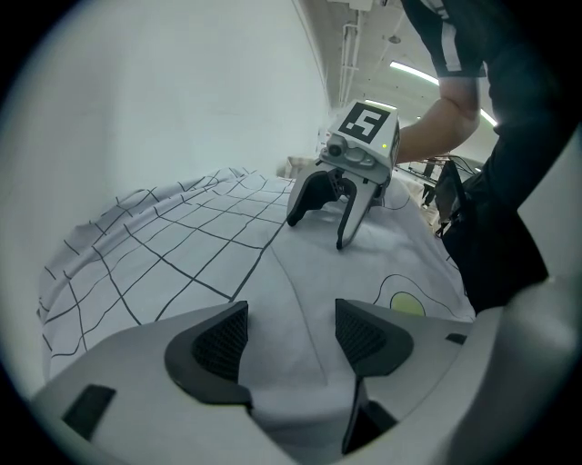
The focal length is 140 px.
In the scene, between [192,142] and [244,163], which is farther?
[244,163]

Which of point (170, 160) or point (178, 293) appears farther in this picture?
point (170, 160)

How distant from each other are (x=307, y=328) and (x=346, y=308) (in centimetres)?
4.3

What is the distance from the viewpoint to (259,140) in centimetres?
65.0

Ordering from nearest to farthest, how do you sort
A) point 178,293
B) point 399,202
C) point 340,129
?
point 178,293 < point 340,129 < point 399,202

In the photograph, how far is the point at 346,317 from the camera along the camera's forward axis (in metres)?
0.073

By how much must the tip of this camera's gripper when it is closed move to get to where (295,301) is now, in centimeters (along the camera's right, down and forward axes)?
(-0.4, 0.9, 0.7)

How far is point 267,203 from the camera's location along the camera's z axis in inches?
11.21

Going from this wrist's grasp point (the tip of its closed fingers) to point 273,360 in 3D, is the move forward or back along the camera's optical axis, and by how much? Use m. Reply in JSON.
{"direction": "back", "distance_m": 0.035}

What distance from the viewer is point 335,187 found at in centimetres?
20.3

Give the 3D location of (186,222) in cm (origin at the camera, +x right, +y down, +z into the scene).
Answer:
(-18.6, -1.9, 21.1)

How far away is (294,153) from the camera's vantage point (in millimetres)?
1281

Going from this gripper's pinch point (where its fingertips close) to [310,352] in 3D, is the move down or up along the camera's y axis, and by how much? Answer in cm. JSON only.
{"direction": "down", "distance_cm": 3.3}

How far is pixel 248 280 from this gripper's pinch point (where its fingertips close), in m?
0.056

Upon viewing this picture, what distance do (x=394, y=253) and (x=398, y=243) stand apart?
29mm

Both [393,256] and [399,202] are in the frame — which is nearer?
[393,256]

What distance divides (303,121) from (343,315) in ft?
6.176

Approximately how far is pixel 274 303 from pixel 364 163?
7.43 inches

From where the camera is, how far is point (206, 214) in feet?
0.774

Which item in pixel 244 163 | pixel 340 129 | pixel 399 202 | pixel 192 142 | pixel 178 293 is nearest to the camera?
pixel 178 293

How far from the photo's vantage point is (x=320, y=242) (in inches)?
7.50

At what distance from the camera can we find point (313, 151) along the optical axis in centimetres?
244.3

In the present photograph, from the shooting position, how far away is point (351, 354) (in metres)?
0.062

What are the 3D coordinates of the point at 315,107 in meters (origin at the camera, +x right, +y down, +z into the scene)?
(0.392, -2.061, 1.755)

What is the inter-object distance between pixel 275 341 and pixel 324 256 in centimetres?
10.9

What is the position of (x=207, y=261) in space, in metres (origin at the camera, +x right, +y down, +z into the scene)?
(-0.099, 0.033, 0.148)

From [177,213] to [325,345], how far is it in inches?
12.75
